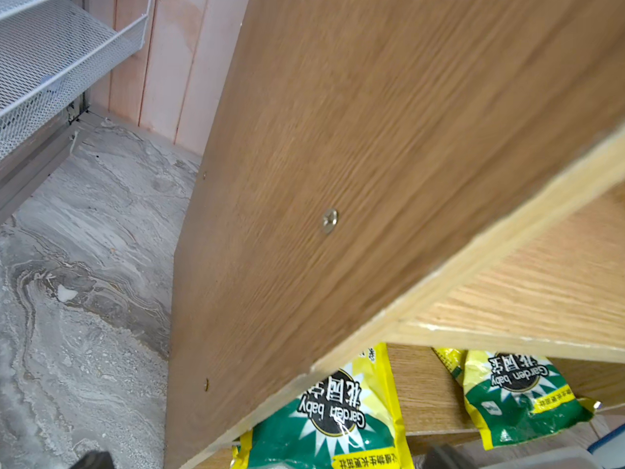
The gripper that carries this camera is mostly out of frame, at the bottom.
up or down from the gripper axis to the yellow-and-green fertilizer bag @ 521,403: down
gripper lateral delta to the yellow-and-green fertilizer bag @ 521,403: right 20cm
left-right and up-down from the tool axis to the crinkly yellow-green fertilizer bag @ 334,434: right 4cm and down 7cm
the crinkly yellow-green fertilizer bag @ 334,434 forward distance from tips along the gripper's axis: 7cm
